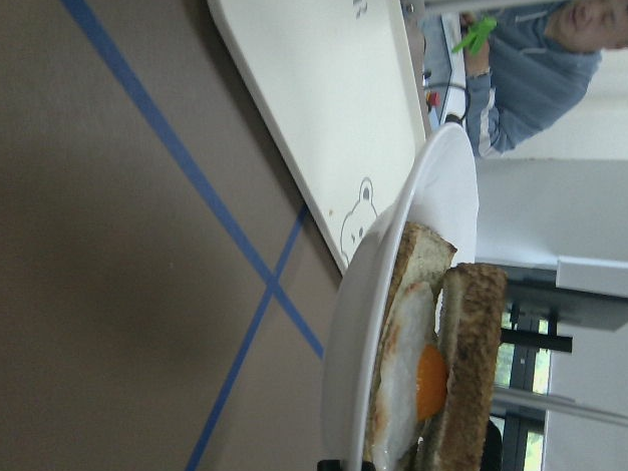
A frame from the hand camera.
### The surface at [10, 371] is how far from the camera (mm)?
It's about 174 millimeters away.

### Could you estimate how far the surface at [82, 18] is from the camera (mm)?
Maybe 193 millimeters.

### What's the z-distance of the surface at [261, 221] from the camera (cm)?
Roughly 31.5 centimeters from the viewpoint.

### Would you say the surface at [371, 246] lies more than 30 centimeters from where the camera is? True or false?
false

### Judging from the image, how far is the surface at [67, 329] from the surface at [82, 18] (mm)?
My estimate is 129 millimeters.

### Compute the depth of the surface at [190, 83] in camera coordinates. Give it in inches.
Around 9.8 inches.

